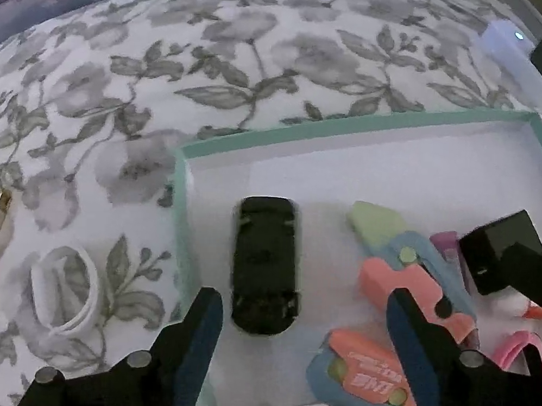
### If someone behind the camera can't find the black toy car, should I say check to the left or right of the pink-and-blue toy gun?
left

### To set a sponge in the same half of the image as the part of the teal-rimmed tray located at (182, 227), should the robot put it in the right or left half?
left

### Moving sideways, through which edge could the pink-and-blue toy gun leave the frame after the shorter trip: right or left?
right

